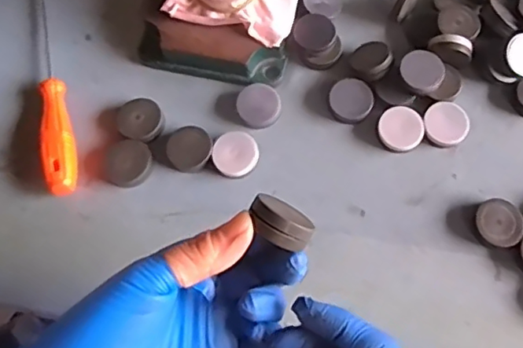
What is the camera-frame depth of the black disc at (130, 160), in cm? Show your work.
Edges: (102, 163), (152, 163)
Actual size parallel to the image plane ≈ 3.6 cm
Apparent size = 152 - 102 = 50 px
Focal length ≈ 560 px
Depth = focal length · actual size / apparent size = 560 · 3.6 / 50 = 40.3 cm
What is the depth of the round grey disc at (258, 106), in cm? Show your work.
Edges: (258, 83), (258, 129)
Actual size parallel to the image plane ≈ 3.5 cm
Apparent size = 129 - 83 = 46 px
Depth = focal length · actual size / apparent size = 560 · 3.5 / 46 = 42.6 cm
